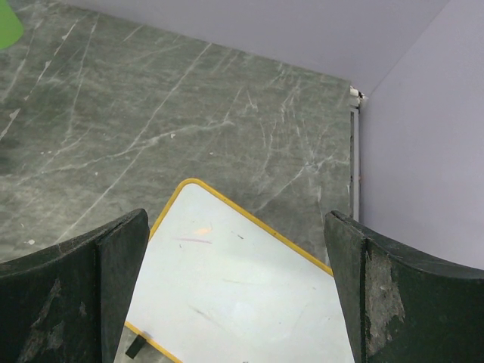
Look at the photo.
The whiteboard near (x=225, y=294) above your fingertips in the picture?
no

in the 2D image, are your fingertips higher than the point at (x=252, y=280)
yes

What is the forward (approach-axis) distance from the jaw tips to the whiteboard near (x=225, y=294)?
3.7 centimetres

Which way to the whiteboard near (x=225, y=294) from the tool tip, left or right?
left

